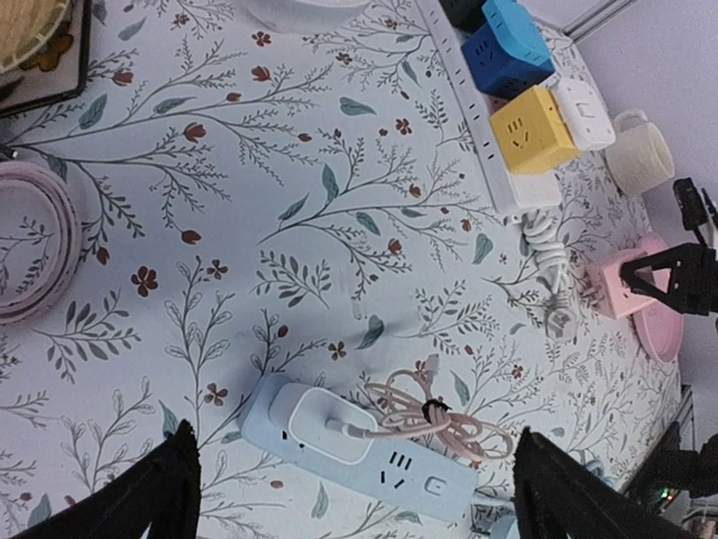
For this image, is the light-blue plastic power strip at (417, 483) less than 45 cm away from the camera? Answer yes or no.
Yes

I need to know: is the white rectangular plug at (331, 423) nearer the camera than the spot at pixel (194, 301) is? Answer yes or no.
Yes

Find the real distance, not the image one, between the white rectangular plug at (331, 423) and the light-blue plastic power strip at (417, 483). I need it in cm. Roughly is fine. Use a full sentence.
The actual distance between the white rectangular plug at (331, 423) and the light-blue plastic power strip at (417, 483) is close to 10 cm.

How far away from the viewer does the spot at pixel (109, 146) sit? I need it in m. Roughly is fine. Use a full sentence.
From the viewpoint of this photo, the spot at pixel (109, 146) is 0.21 m away.

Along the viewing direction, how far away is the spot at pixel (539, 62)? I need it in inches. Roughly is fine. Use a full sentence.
The spot at pixel (539, 62) appears at a camera distance of 11 in.

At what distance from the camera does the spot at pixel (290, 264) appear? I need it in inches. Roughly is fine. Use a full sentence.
The camera sees the spot at pixel (290, 264) at a depth of 10 in.

